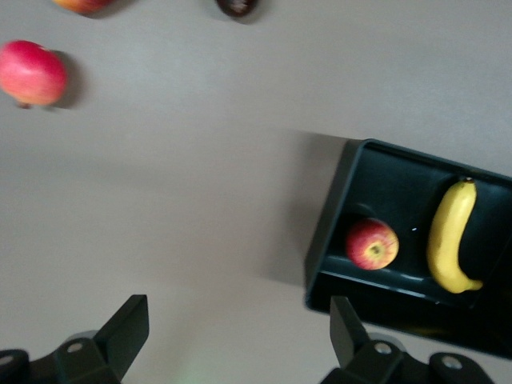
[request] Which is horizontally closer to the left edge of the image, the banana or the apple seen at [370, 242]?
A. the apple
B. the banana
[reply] A.
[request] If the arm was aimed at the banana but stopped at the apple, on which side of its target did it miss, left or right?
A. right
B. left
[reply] B.
